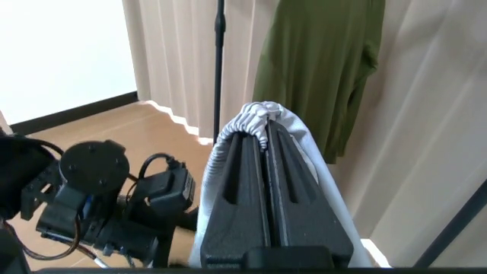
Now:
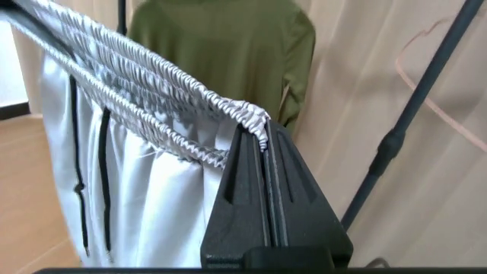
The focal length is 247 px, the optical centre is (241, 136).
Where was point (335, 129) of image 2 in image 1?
[453, 114]
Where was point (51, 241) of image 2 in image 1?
hidden
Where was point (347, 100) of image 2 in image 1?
[474, 79]
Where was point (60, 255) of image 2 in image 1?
hidden
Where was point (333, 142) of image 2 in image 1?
[449, 129]
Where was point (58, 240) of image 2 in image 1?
hidden
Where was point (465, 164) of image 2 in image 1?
out of view
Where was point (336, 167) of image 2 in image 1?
[450, 158]
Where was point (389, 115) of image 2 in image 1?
out of view
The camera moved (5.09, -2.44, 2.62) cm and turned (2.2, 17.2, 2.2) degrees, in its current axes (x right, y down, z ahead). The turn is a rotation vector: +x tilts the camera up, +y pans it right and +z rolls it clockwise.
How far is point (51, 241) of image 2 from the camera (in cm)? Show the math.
Match in image 1: hidden, so can't triangulate
Depth by eye ~ 84.8 cm
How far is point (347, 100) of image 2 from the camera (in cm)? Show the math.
Match in image 1: (474, 79)
Lens distortion: too large to triangulate
Depth by eye ~ 62.7 cm
